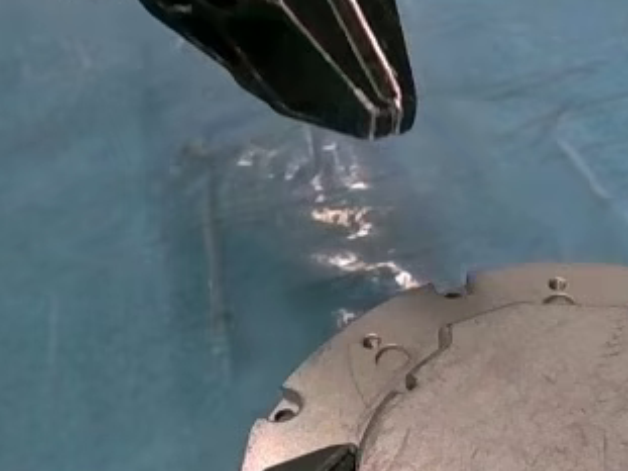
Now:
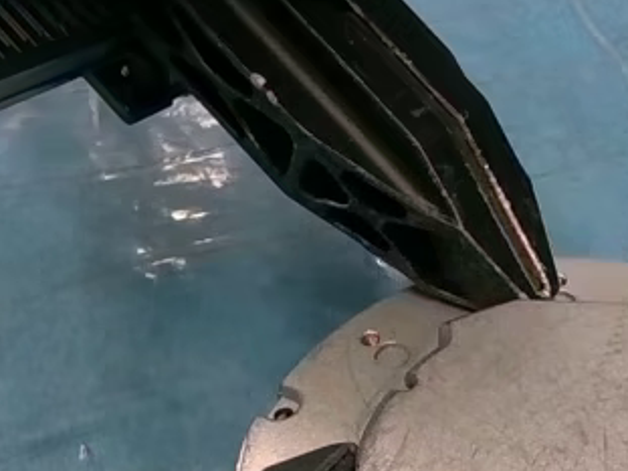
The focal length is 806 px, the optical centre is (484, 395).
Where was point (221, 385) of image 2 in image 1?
hidden
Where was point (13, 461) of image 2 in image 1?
hidden
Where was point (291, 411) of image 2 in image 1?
on the gripper
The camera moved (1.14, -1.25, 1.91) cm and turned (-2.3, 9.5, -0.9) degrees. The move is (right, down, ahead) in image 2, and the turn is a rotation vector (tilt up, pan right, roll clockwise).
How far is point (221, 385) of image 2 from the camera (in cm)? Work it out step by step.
Match in image 1: hidden, so can't triangulate
Estimated depth ≈ 15.1 cm
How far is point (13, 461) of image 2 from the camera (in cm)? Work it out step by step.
Match in image 1: hidden, so can't triangulate
Estimated depth ≈ 14.0 cm
